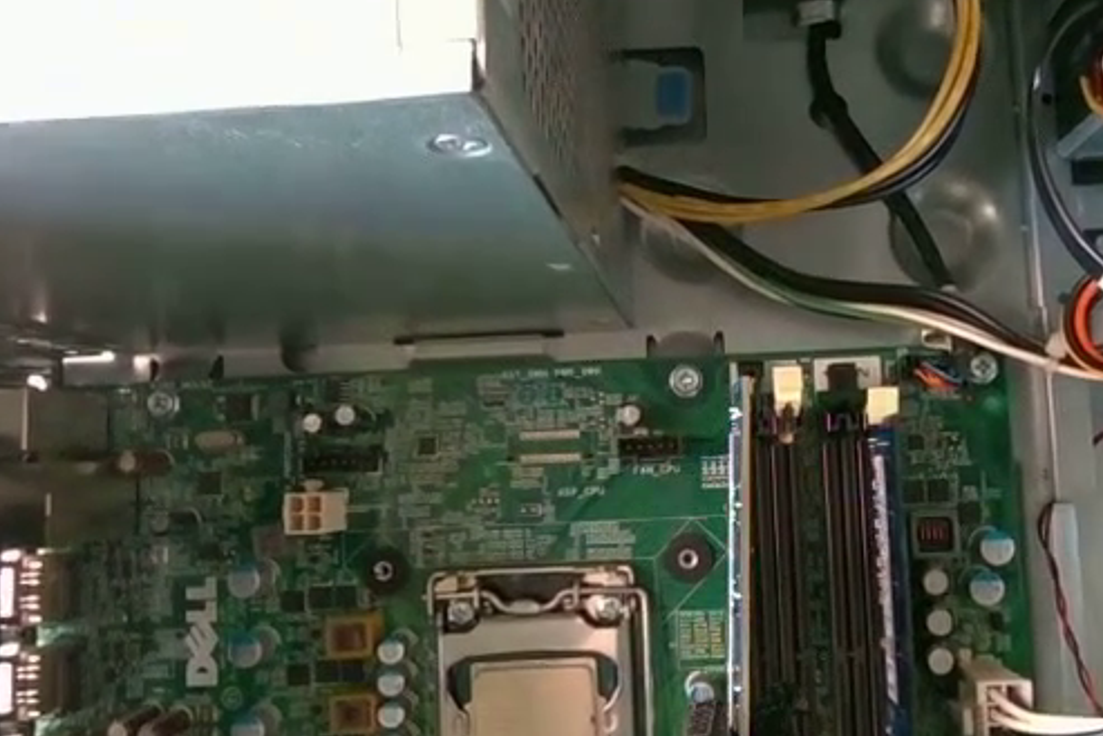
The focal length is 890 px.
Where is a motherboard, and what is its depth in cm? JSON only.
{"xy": [403, 602], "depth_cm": 21.7}
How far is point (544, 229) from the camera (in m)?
0.13
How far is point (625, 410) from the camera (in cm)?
21.0
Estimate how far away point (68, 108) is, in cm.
8.2
